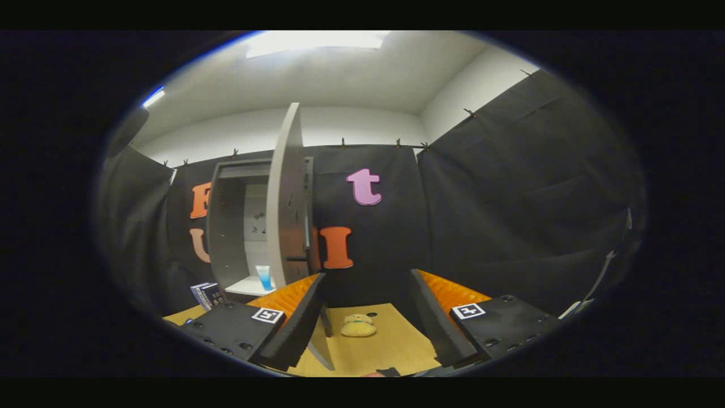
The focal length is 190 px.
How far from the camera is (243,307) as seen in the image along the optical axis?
0.070 m

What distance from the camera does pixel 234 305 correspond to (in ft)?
0.228

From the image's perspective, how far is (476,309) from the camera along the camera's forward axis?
0.237 feet

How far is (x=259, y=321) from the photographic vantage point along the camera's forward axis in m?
0.062

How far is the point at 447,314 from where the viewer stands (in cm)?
8.0

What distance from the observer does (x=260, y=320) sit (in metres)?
0.064

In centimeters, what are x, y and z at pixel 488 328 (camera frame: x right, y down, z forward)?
(5.4, 6.0, 5.3)

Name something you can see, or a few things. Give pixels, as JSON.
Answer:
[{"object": "grey cabinet", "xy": [229, 226]}, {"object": "small yellow plush toy", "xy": [358, 326]}, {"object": "blue cup", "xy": [263, 277]}, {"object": "wooden table", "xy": [396, 345]}, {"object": "dark box", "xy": [207, 294]}]

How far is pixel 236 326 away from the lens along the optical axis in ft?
0.171

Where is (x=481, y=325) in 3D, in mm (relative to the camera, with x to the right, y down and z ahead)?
(53, 60, 57)

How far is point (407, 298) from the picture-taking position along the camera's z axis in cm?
99.8
